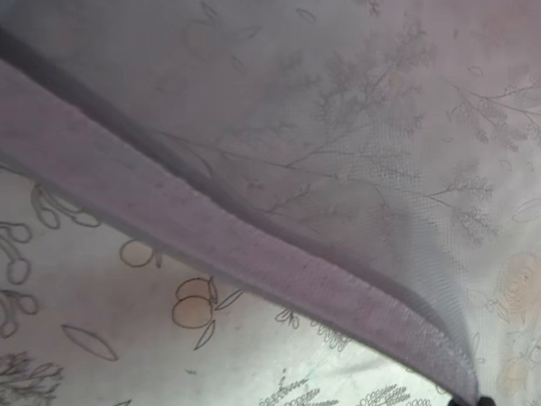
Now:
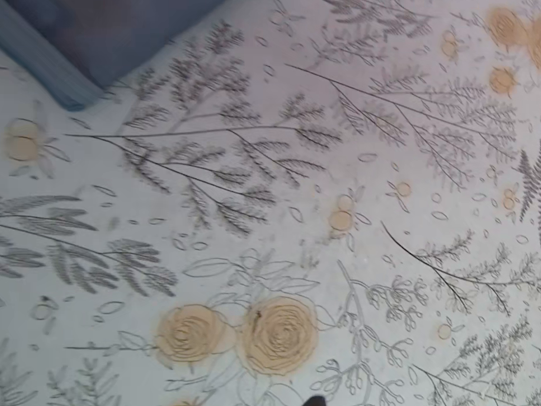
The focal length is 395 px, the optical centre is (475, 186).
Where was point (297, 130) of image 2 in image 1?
out of view
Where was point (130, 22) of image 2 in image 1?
out of view
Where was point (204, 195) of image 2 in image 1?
out of view
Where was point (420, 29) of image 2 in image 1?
out of view
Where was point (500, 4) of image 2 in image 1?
out of view
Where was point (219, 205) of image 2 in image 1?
out of view
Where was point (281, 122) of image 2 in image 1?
out of view
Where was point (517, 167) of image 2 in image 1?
out of view
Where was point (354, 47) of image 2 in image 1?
out of view
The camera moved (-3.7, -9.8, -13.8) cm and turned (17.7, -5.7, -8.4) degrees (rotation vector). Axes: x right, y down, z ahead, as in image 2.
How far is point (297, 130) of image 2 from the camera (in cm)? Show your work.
Match in image 1: out of view, so can't triangulate
Depth ≈ 22.6 cm
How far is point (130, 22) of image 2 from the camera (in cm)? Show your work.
Match in image 1: out of view, so can't triangulate
Depth ≈ 19.4 cm
